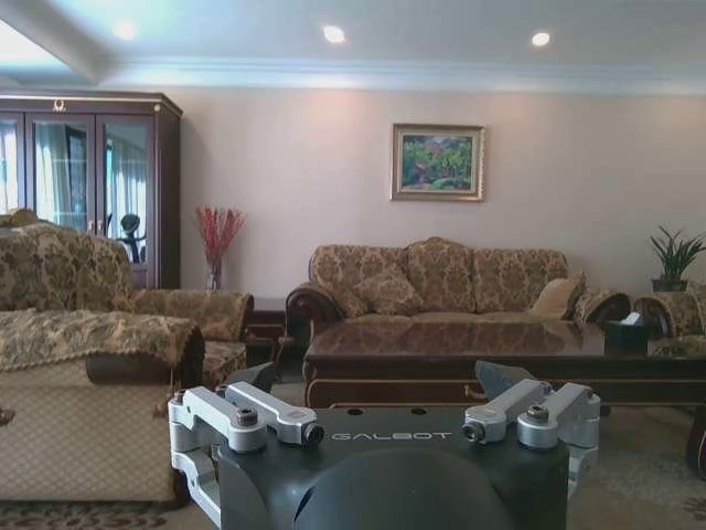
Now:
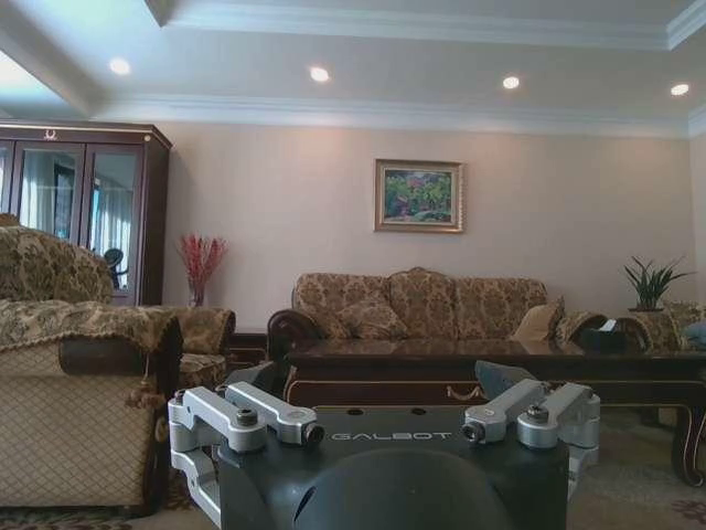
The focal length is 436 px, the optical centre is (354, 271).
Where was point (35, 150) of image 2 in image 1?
[46, 122]
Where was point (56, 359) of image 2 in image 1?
[85, 373]
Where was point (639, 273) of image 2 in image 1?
[665, 243]
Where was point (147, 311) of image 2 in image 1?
[168, 323]
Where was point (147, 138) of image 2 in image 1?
[157, 108]
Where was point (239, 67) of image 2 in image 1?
[249, 28]
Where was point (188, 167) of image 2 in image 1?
[200, 135]
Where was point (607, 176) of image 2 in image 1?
[639, 138]
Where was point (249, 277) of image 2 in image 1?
[266, 248]
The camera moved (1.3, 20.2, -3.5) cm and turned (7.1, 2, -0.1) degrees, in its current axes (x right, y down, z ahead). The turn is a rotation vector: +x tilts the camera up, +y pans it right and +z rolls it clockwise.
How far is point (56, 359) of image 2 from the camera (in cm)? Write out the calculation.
Match in image 1: (85, 373)
Lens distortion: small
Corrected for the turn = (85, 373) rotated by (-7.1, -2, 0.1) degrees = (52, 435)
Parallax in y = 435 − 359 = 76 px
Pixels from centre = 435 − 271 = 164 px
Depth = (focal length × move down − pixels from centre × move ahead) ÷ parallax = (436 × 20.2 − 164 × (-3.5)) ÷ 76 = (8807.2 − (-574)) ÷ 76 = 9381.2 ÷ 76 = 123.4 cm
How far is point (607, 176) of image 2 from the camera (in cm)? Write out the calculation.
Match in image 1: (639, 138)
Lens distortion: small
Corrected for the turn = (639, 138) rotated by (-7.1, -2, 0.1) degrees = (610, 198)
Parallax in y = 198 − 176 = 22 px
Pixels from centre = 198 − 271 = -73 px
Depth = (focal length × move down − pixels from centre × move ahead) ÷ parallax = (436 × 20.2 − (-73) × (-3.5)) ÷ 22 = (8807.2 − 255.5) ÷ 22 = 8551.7 ÷ 22 = 388.7 cm
